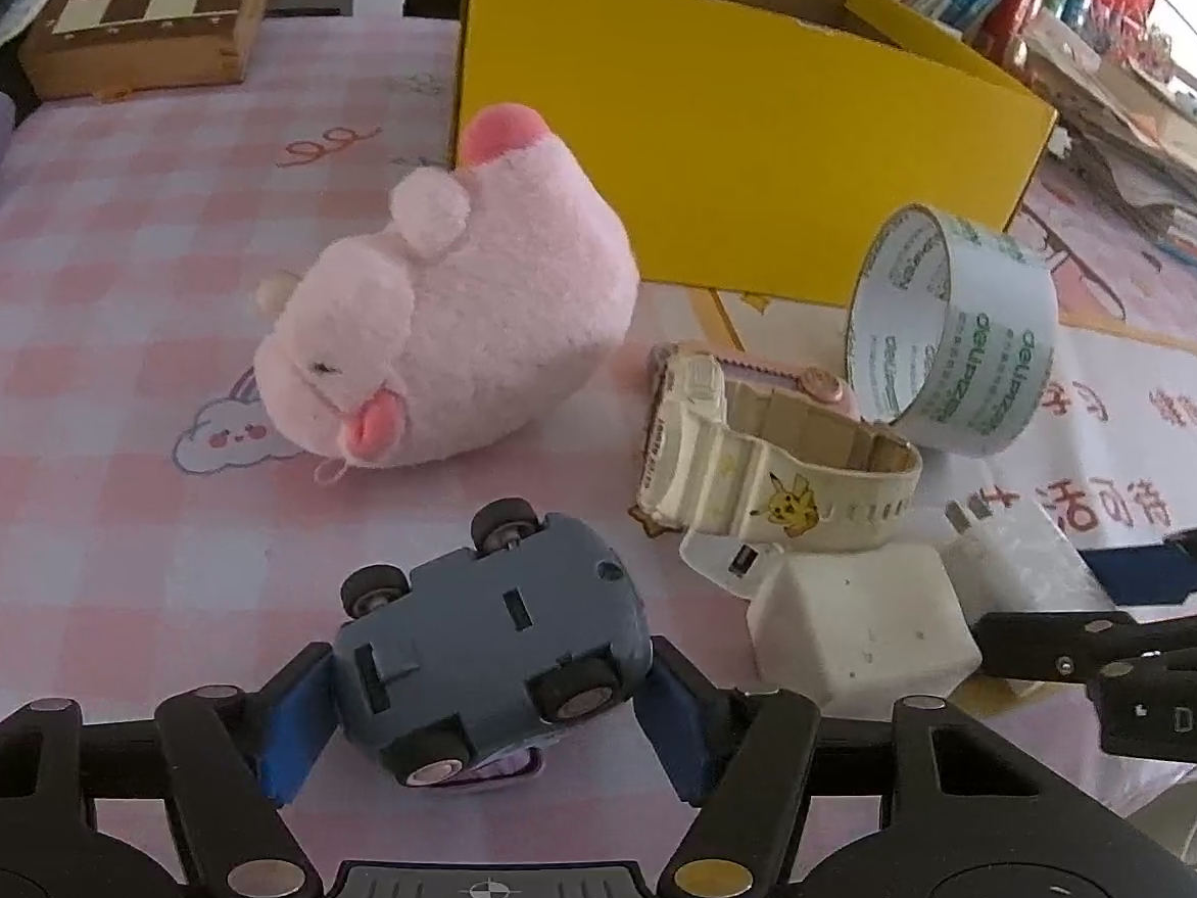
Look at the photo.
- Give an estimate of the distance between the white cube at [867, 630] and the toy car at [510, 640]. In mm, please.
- 93 mm
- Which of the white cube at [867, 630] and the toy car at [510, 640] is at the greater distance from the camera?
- The white cube
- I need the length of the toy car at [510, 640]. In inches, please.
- 2.2 in
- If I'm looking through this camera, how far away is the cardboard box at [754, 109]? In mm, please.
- 233 mm
